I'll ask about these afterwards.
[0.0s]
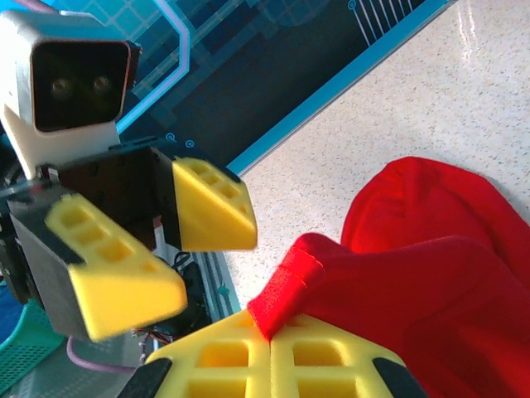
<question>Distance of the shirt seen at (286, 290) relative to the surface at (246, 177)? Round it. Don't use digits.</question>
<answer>twenty-three inches</answer>
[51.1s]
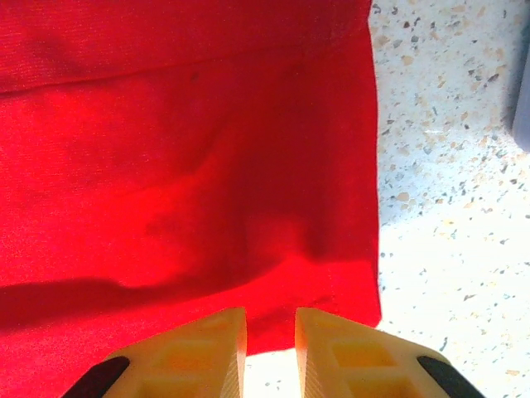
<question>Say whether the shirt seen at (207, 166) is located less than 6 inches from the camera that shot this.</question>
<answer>yes</answer>
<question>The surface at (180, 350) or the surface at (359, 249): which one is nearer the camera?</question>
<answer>the surface at (180, 350)</answer>
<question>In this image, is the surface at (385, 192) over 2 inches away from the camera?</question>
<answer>yes</answer>
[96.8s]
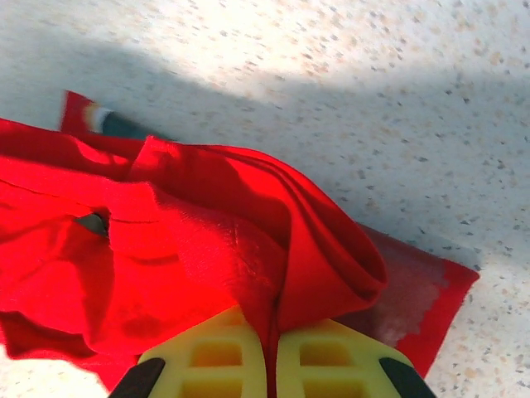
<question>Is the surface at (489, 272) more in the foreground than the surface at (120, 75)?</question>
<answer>yes</answer>
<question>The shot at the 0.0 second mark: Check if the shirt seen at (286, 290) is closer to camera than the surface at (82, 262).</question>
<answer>yes</answer>
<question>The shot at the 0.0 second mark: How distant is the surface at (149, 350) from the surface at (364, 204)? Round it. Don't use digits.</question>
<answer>sixteen inches</answer>
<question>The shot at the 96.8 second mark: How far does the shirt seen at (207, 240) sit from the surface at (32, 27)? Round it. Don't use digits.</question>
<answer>twelve inches</answer>
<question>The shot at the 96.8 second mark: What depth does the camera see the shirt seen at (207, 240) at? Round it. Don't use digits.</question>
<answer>three inches</answer>
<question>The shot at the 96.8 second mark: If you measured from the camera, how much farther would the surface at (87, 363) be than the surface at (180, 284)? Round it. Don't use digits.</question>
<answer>one inch</answer>
